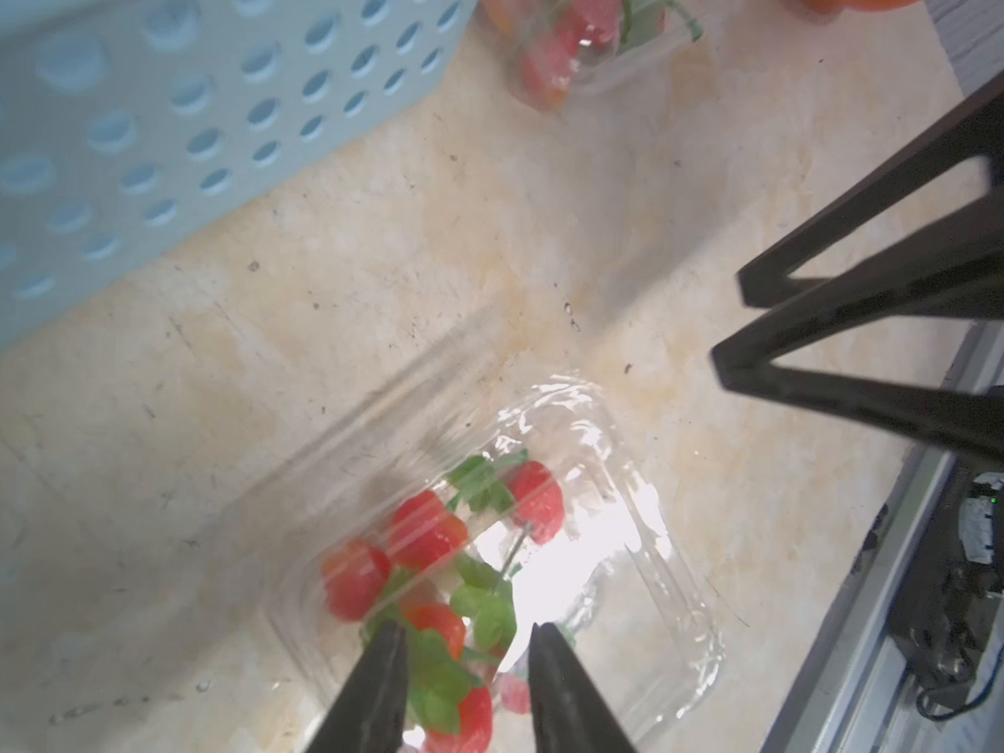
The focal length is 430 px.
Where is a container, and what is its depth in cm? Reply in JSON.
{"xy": [439, 551], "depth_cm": 11.7}
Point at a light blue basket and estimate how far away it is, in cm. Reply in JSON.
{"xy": [25, 166], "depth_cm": 6.3}
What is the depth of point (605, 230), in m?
0.176
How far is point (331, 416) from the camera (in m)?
0.129
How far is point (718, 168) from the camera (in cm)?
20.7
